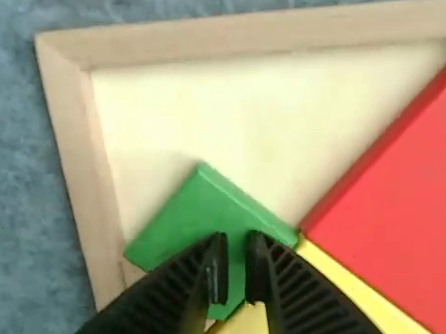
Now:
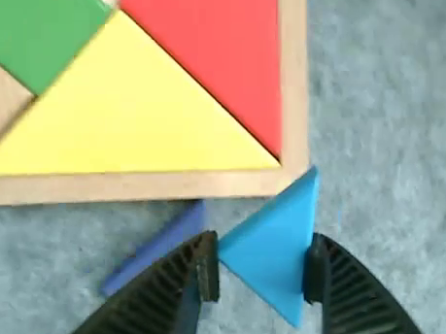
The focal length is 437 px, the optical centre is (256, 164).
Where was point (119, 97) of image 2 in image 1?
hidden
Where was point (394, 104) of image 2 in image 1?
out of view
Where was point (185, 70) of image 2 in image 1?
[373, 288]
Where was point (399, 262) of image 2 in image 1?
out of view
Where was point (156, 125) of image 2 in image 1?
out of view
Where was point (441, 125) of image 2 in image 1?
out of view
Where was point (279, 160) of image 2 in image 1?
out of view
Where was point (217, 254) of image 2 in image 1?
on the gripper
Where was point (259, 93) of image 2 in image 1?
out of view
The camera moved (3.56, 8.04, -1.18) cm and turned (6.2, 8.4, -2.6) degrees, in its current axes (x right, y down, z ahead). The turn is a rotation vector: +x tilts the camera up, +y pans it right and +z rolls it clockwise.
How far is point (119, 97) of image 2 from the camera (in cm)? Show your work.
Match in image 1: hidden, so can't triangulate
Estimated depth ≈ 13.6 cm
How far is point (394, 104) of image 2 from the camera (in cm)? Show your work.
Match in image 1: out of view, so can't triangulate
Estimated depth ≈ 16.1 cm
